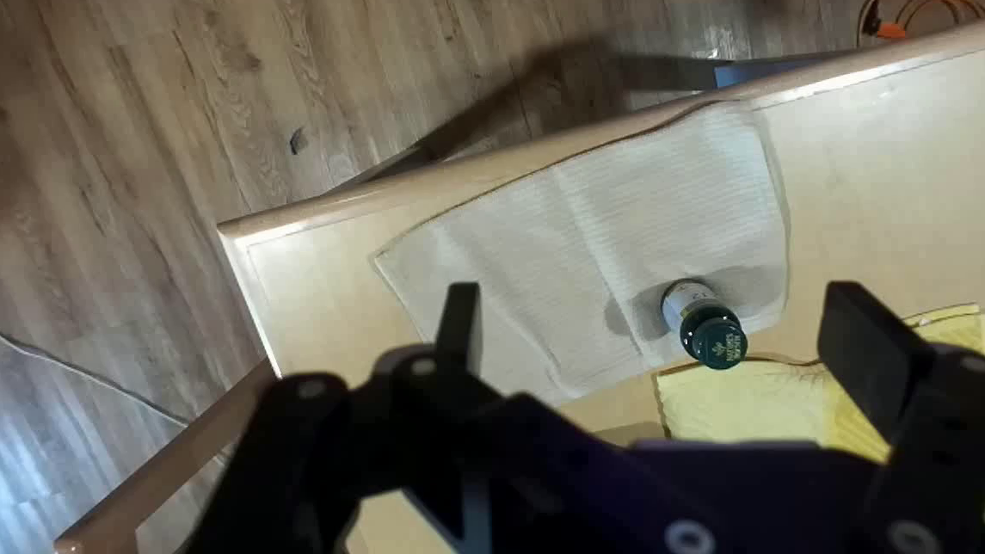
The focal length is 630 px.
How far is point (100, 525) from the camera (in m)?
0.558
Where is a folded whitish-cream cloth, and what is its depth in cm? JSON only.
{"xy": [602, 254], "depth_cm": 57.5}
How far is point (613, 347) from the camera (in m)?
0.600
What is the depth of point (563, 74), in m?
1.329
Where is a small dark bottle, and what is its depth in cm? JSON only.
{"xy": [703, 323], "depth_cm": 49.8}
